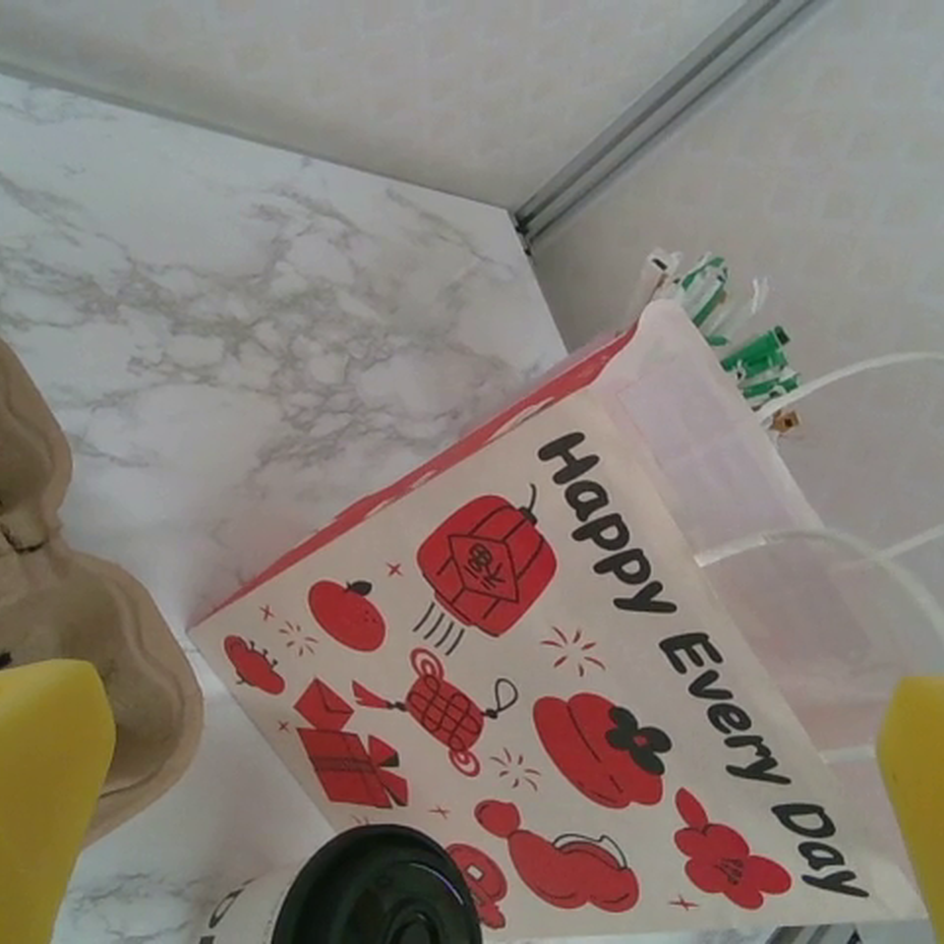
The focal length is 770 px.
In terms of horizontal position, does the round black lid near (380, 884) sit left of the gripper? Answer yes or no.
yes
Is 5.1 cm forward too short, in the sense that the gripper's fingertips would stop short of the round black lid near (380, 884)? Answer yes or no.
yes
